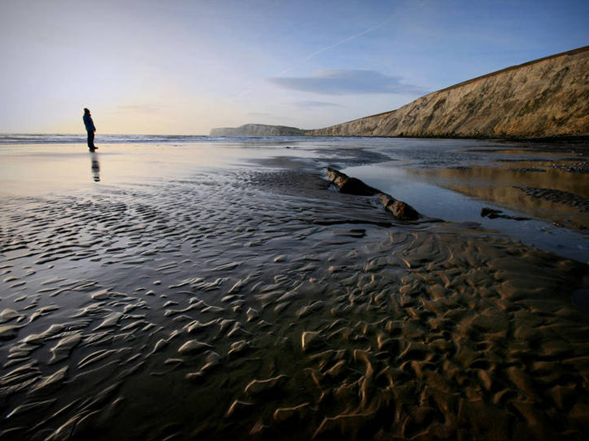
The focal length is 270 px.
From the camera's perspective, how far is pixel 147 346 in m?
3.06

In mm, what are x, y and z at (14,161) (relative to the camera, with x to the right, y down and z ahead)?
(-18223, -3886, 18912)

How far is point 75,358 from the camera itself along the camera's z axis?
2904 mm

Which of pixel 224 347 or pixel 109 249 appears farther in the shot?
pixel 109 249

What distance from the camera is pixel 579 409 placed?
2173mm

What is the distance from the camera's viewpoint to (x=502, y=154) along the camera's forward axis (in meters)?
26.1

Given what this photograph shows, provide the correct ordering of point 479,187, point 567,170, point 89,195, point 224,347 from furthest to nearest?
1. point 567,170
2. point 479,187
3. point 89,195
4. point 224,347

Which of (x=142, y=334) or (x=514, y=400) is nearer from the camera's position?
(x=514, y=400)

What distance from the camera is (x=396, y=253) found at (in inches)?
207

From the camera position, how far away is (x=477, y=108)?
71.5m

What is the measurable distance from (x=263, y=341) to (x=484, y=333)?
2543 millimetres

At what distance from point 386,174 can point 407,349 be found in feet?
47.0

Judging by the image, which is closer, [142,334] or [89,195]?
[142,334]

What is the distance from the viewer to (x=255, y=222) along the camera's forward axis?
23.6 feet

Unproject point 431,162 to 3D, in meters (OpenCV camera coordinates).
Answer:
(10.86, -4.62, 21.18)

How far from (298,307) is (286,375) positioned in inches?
43.2

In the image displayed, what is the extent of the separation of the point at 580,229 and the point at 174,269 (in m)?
8.89

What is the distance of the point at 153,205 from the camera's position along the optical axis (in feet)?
28.0

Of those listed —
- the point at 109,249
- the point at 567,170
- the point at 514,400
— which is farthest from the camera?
the point at 567,170

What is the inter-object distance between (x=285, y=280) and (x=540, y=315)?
3.42 metres

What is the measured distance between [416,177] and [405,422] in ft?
46.4

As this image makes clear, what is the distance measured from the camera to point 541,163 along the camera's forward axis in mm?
17973

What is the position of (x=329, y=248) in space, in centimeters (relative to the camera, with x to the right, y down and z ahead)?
(73, 56, 559)
